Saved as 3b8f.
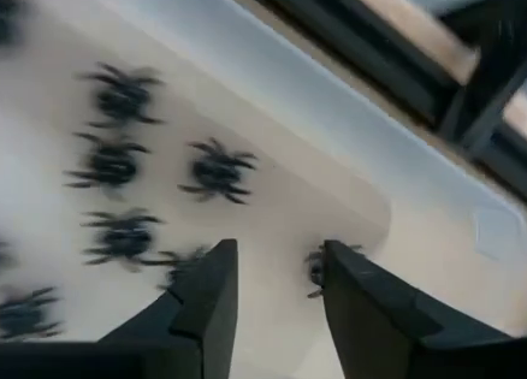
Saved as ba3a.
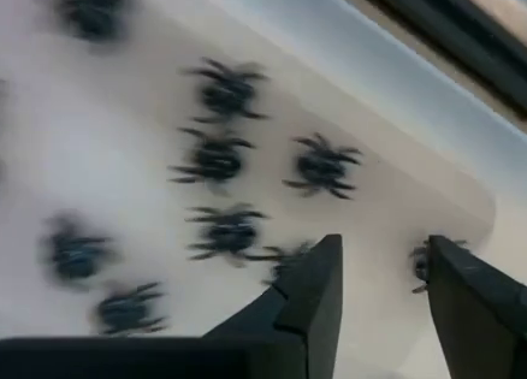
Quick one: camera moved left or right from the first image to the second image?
Left

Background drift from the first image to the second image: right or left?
Right

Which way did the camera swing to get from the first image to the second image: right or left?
Left

